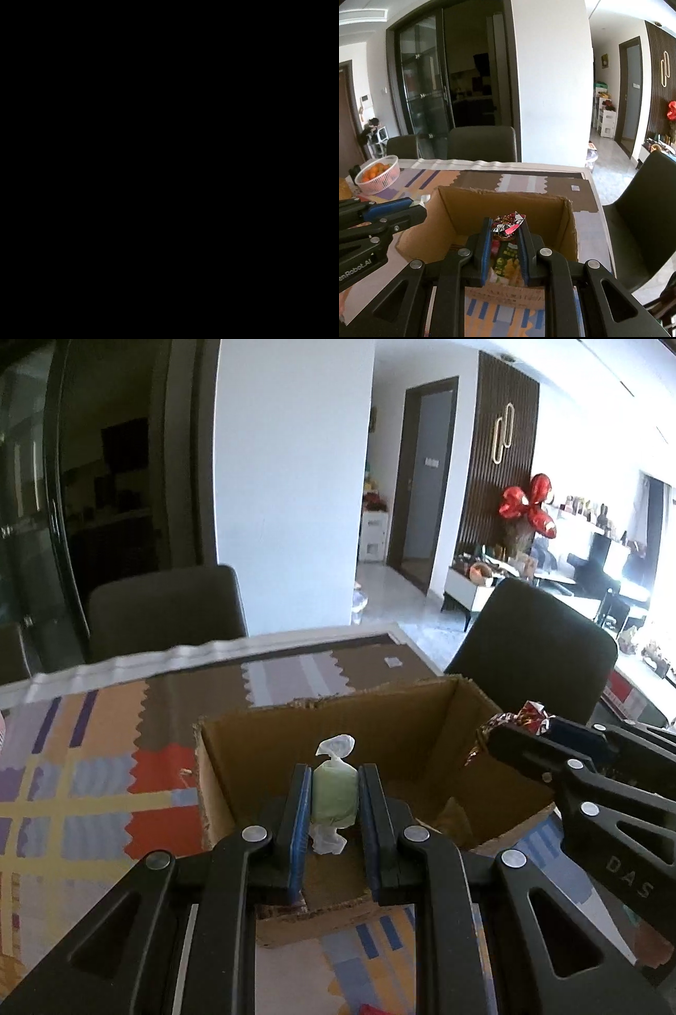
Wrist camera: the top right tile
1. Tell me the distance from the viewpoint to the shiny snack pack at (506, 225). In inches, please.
It's about 4.0 inches away.
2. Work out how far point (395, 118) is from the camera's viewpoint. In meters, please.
1.588 meters, roughly.
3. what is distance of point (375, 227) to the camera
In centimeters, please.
Roughly 8.0 centimeters.
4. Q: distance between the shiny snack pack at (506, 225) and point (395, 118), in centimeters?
About 215.9 centimeters, straight-line.
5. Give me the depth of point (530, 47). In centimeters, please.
Its depth is about 95.9 centimeters.
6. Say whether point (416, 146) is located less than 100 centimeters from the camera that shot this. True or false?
true
